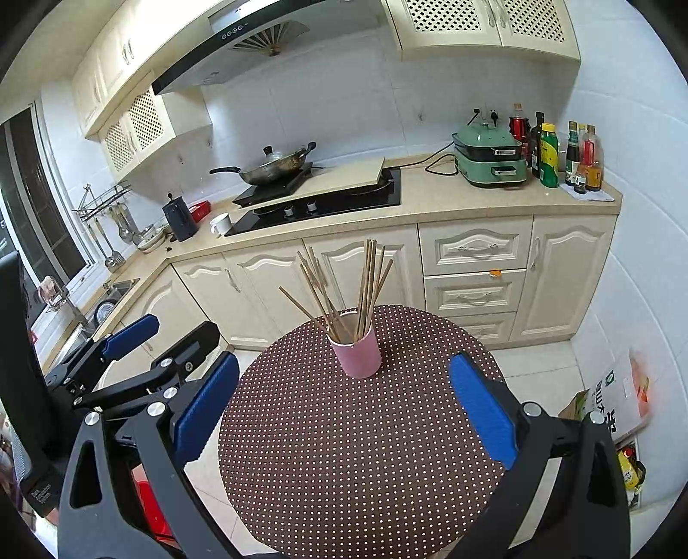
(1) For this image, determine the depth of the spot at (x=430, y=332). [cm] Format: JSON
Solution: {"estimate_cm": 52.8}
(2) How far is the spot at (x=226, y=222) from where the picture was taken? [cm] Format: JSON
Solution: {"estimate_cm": 110.0}
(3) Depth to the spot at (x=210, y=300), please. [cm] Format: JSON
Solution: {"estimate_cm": 131.4}
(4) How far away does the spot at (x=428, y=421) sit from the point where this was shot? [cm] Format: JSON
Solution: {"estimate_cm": 38.1}
